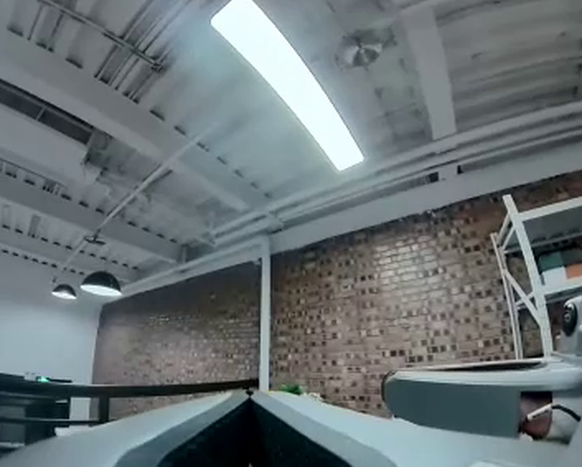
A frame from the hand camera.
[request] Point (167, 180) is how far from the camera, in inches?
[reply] About 98.2 in.
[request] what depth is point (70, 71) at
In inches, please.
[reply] Around 46.0 in.
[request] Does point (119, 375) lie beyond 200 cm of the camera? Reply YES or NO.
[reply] YES.
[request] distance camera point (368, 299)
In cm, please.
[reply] Around 215.2 cm.
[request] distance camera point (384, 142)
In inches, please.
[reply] Its depth is about 90.0 in.
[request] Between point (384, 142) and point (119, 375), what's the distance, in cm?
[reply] Around 587.6 cm, point to point.
